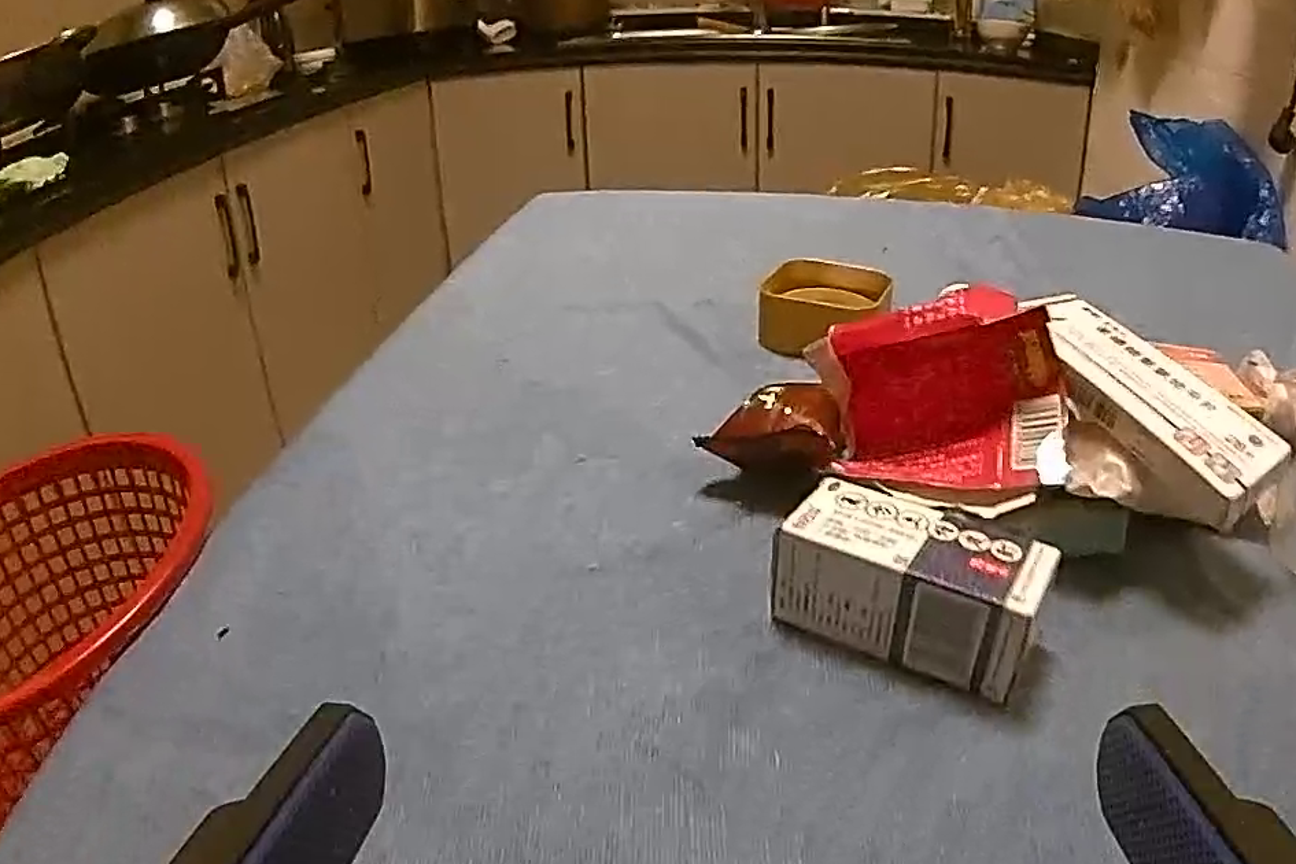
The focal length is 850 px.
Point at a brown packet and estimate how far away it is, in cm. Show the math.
Location: (779, 423)
Endpoints: (713, 429), (839, 425)
Size in pixels = √((839 − 713)² + (429 − 425)²) = 126 px
True size ≈ 4.5 cm
Depth = focal length × true size ÷ size in pixels = 850 × 4.5 ÷ 126 = 30.4 cm
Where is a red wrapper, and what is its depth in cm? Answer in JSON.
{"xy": [944, 392], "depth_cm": 28.9}
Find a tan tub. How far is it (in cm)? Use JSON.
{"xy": [823, 303], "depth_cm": 44.4}
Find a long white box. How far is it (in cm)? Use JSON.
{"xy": [1170, 413], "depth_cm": 25.9}
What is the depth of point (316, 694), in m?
0.22
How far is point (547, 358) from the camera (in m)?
0.41
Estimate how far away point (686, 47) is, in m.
1.60
